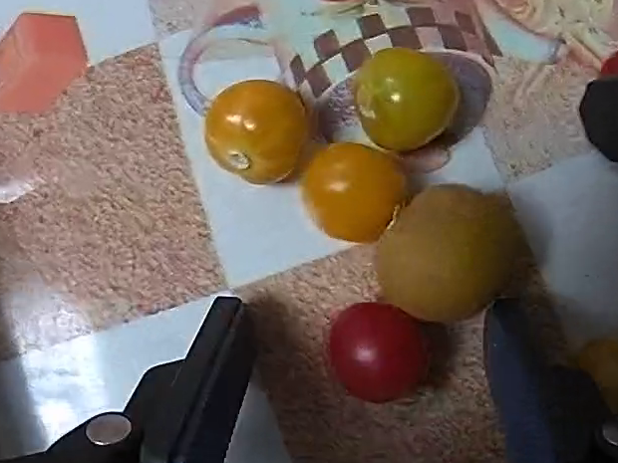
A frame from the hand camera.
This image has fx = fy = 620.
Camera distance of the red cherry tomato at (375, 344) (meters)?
Around 0.111 meters.
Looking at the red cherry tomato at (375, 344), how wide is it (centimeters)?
Maybe 1.9 centimeters.
